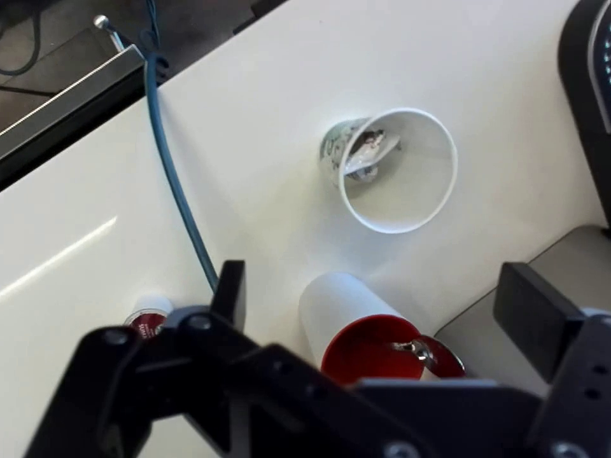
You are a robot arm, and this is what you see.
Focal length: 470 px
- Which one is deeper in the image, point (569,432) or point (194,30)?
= point (194,30)
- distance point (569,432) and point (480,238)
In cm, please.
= 45
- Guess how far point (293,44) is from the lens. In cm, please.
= 40
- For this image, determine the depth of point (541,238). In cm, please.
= 52
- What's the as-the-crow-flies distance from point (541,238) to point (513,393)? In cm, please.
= 47
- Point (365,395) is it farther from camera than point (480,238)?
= no
